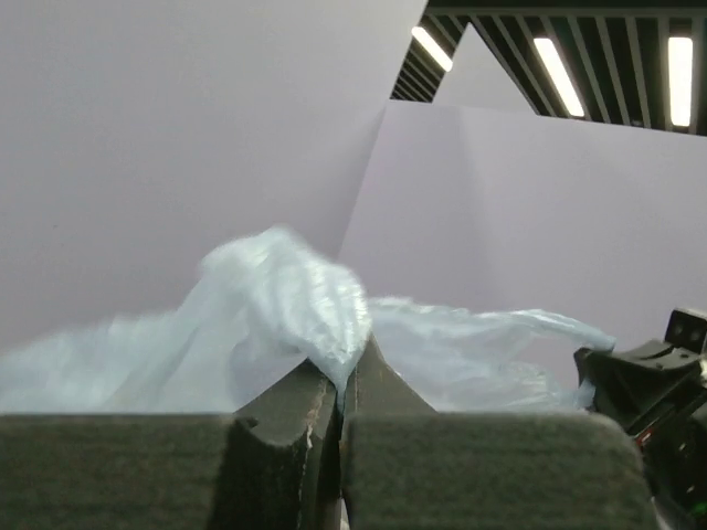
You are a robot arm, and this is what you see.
what depth is pixel (280, 468) at
I need it in meters. 0.046m
which one is more distant pixel (164, 268) or pixel (6, 122) pixel (164, 268)
Checking: how far is pixel (352, 261) from my camera right now? I need it in meters. 1.123m
Could you estimate how far pixel (365, 98) is from the camera? I need it in meters. 1.053m
